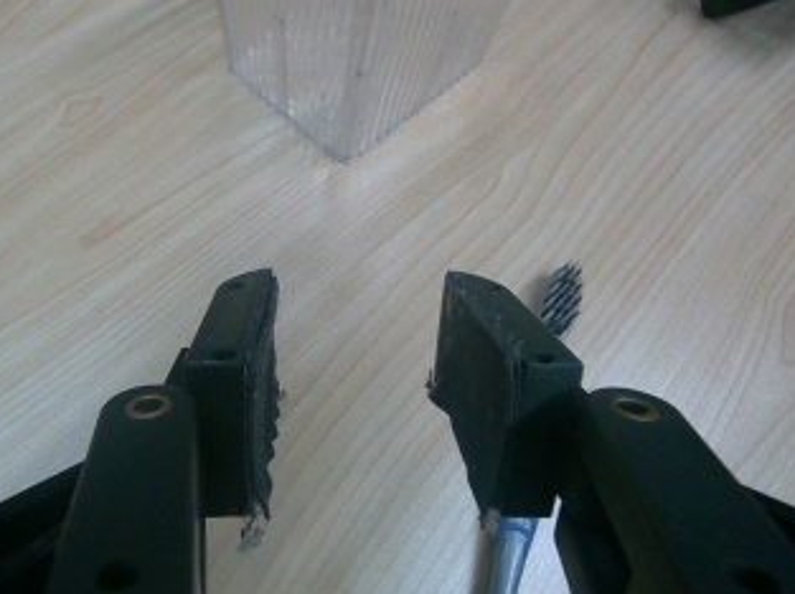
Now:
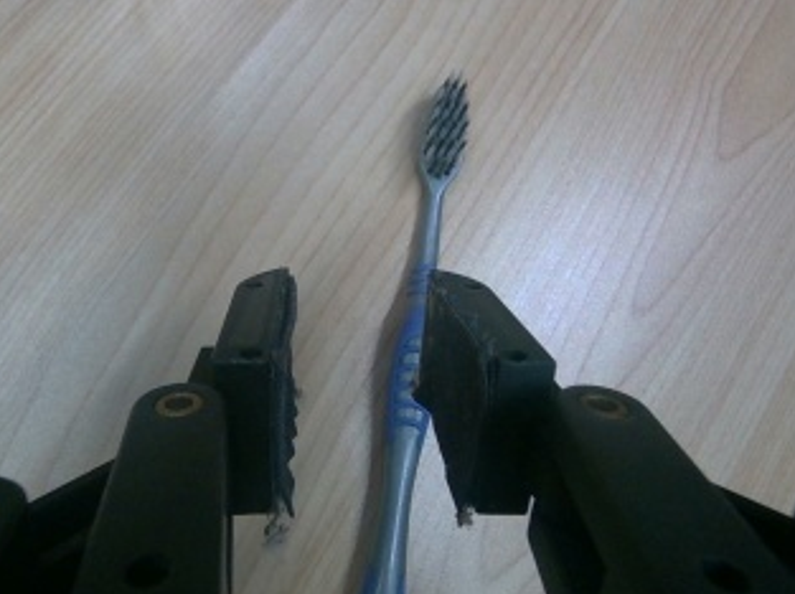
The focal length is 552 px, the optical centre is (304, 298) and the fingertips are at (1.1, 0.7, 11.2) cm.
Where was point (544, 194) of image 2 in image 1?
[635, 364]
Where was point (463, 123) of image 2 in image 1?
[576, 298]
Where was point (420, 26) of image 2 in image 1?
[541, 224]
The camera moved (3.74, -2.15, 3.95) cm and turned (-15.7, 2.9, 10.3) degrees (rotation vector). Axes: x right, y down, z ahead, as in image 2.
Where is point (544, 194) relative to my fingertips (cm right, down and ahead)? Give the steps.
In image 1: (635, 364)
Lens distortion: small
Without the rotation = (635, 364) rotated by (15.7, -2.9, -10.3) degrees = (597, 155)
Shift in x = 597 - 544 = 53 px
Pixels from centre = 597 - 304 = 293 px
Depth = (focal length * move right - pixels from centre * move ahead) / shift = (552 * 3.74 - 293 * 3.95) / 53 = (2064.48 - 1157.35) / 53 = 907.13 / 53 = 17.1 cm
Right of the camera = (x - centre x) * depth / focal length = (544 - 304) * 17.1 / 552 = 7.4 cm
Down from the camera = (y - centre y) * depth / focal length = (194 - 298) * 17.1 / 552 = -3.2 cm
Offset = (right, down, depth) - fingertips = (7.4, -3.2, 17.1) - (1.1, 0.7, 11.2) = (6.3, -3.9, 5.9) cm
Between the fingers? no
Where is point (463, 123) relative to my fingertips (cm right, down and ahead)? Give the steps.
In image 1: (576, 298)
Lens distortion: small
Without the rotation = (576, 298) rotated by (15.7, -2.9, -10.3) degrees = (536, 97)
Shift in x = 536 - 463 = 73 px
Pixels from centre = 536 - 304 = 232 px
Depth = (focal length * move right - pixels from centre * move ahead) / shift = (552 * 3.74 - 232 * 3.95) / 73 = (2064.48 - 916.4) / 73 = 1148.08 / 73 = 15.7 cm
Right of the camera = (x - centre x) * depth / focal length = (463 - 304) * 15.7 / 552 = 4.5 cm
Down from the camera = (y - centre y) * depth / focal length = (123 - 298) * 15.7 / 552 = -5.0 cm
Offset = (right, down, depth) - fingertips = (4.5, -5.0, 15.7) - (1.1, 0.7, 11.2) = (3.4, -5.7, 4.5) cm
Between the fingers? no
